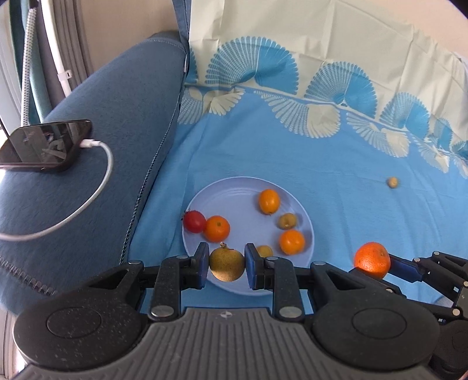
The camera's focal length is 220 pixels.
Is the small red tomato at pixel (194,219) narrow enough to grasp if the fingers open to 0.02 m?
1: No
2: Yes
Answer: 1
Would carrying the fruit at pixel (226,262) to the small red tomato at pixel (194,219) move it farther from the camera or closer to the camera?
1: closer
2: farther
Answer: 2
The fruit at pixel (226,262) stays where it is. Does the blue plate at pixel (231,198) need to move up or down in the image to get there?
1: up
2: down
Answer: 2
Considering the location of the blue plate at pixel (231,198), what displacement along the camera's left/right, up/down and forward/back would the small red tomato at pixel (194,219) need to reach it?
1: 0.049 m to the left / 0.026 m down / 0.065 m forward
2: 0.049 m to the left / 0.026 m up / 0.065 m forward
3: 0.049 m to the right / 0.026 m down / 0.065 m forward
4: 0.049 m to the right / 0.026 m up / 0.065 m forward
Answer: 4
